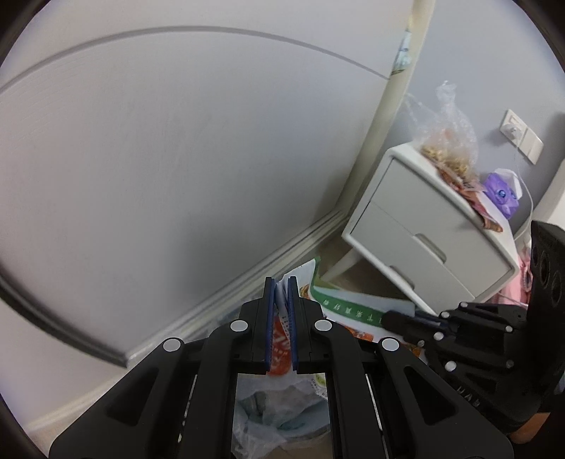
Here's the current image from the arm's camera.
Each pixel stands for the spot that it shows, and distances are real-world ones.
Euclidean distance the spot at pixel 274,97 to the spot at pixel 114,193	0.241m
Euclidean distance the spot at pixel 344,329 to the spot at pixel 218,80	0.252m
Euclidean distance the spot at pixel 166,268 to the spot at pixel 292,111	0.335m
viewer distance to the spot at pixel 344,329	0.074m
